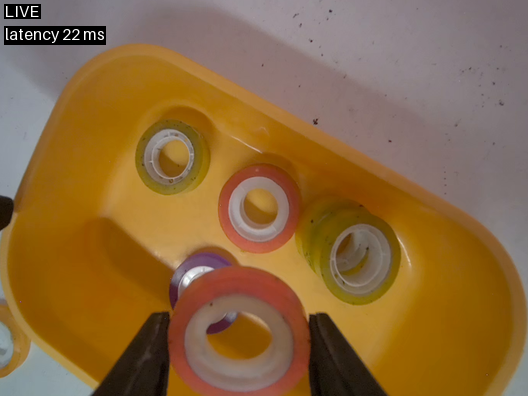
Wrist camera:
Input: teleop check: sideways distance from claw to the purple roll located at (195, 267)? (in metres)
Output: Left by 0.038 m.
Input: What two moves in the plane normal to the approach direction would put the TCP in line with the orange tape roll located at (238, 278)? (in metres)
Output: Left by 0.003 m, then up by 0.022 m.
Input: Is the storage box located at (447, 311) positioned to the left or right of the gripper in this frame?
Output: Right.
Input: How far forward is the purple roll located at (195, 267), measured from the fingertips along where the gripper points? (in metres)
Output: Approx. 0.078 m.
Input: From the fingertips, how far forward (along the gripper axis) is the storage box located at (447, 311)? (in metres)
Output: Approx. 0.037 m.
